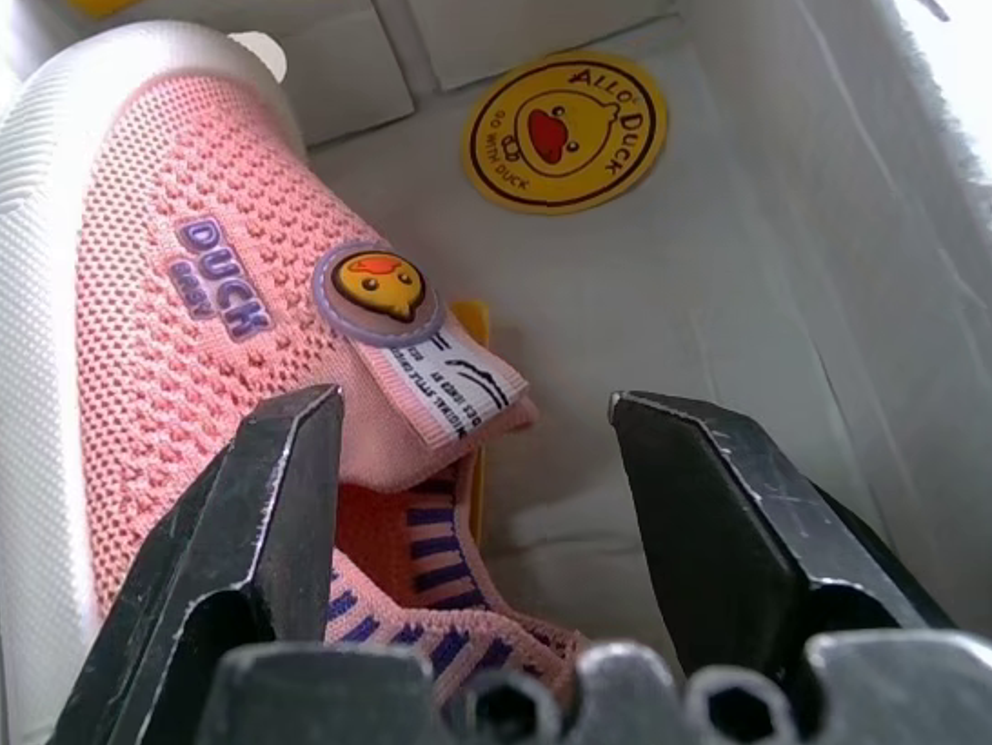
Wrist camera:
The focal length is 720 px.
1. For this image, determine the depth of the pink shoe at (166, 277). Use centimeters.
11.5 cm
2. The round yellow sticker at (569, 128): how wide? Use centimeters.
4.7 cm
